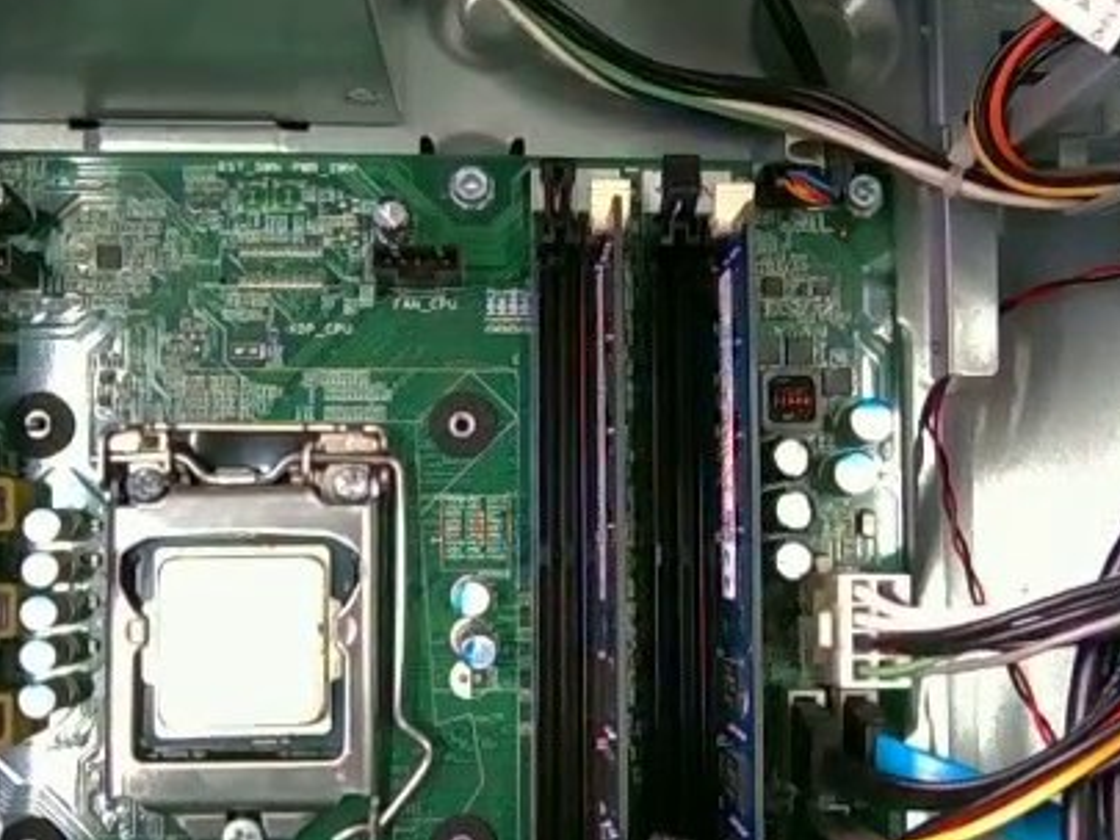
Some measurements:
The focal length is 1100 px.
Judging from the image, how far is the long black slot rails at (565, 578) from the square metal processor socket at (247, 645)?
2.2 inches.
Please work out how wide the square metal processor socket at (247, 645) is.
1.2 inches.
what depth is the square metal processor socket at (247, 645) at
7.4 inches.
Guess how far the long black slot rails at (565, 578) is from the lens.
7.6 inches.
